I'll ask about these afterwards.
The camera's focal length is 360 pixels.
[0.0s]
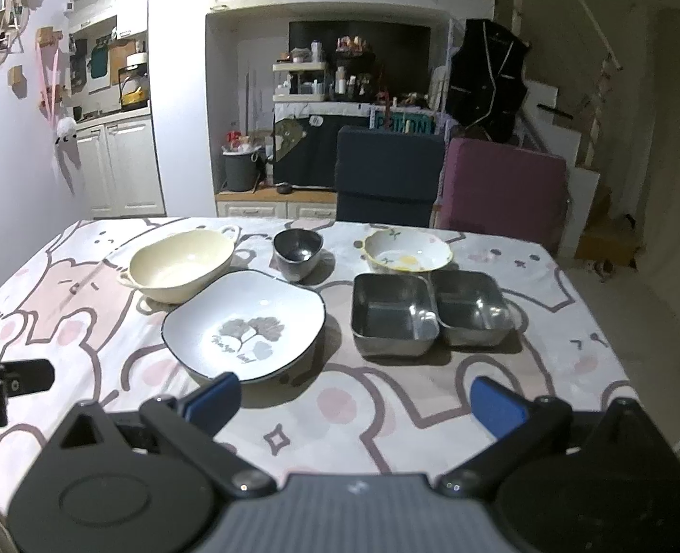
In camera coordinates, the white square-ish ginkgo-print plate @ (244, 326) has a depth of 0.5 m.
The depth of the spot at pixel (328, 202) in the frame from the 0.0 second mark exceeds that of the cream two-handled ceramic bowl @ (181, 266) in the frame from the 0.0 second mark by 1.7 m.
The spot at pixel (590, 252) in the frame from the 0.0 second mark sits 2.2 m from the camera.
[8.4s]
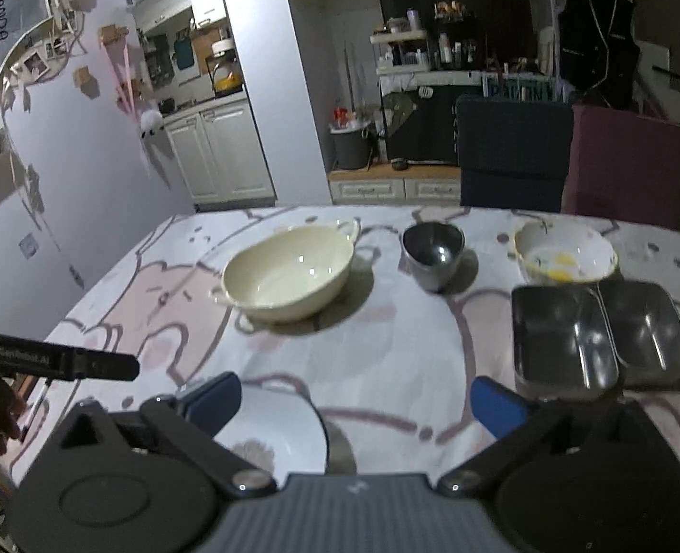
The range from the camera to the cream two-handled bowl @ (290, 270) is 0.5 m.
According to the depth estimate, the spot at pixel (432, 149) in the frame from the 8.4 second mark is 2.0 m from the camera.
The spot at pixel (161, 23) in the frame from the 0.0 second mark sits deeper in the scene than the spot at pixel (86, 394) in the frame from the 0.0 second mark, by 1.3 m.
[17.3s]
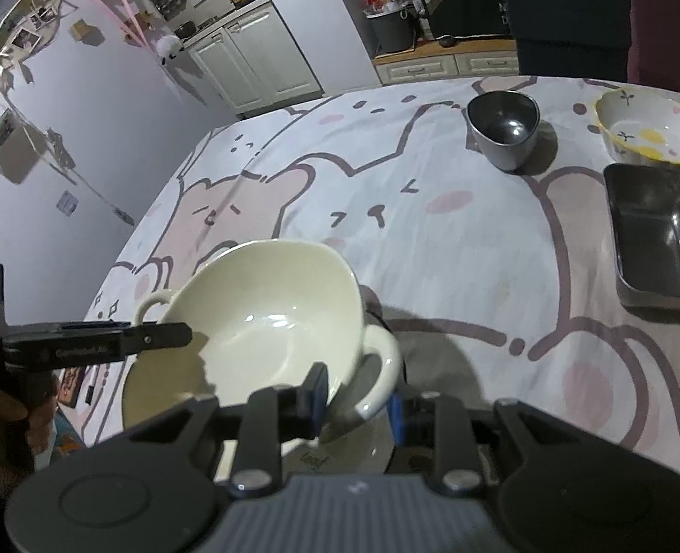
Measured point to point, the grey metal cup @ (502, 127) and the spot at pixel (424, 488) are 0.4 m apart.
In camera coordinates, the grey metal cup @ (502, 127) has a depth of 0.4 m.
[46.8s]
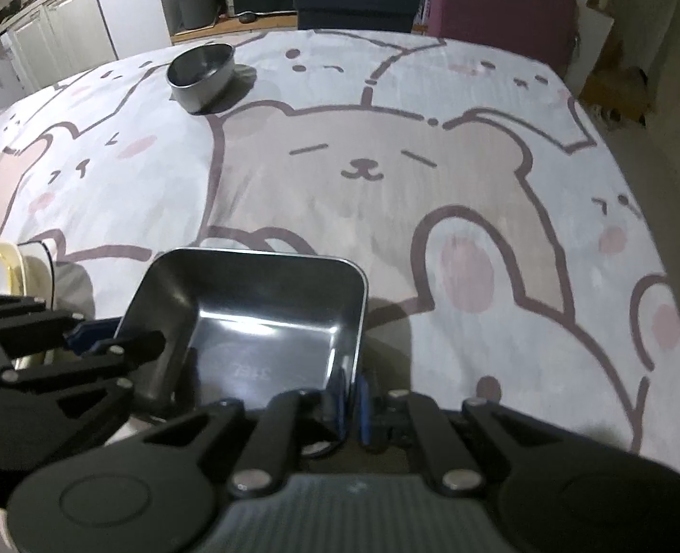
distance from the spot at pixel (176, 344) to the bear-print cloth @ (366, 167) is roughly 0.2 m
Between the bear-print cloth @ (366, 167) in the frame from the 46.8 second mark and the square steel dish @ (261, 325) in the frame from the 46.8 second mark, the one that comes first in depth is the square steel dish.
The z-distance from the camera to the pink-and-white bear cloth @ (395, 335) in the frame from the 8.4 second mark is 0.4 m.
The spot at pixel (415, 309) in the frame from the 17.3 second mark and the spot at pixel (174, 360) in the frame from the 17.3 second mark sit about 0.2 m from each other.
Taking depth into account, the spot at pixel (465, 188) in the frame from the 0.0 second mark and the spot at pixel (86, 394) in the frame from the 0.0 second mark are 1.9 m apart.
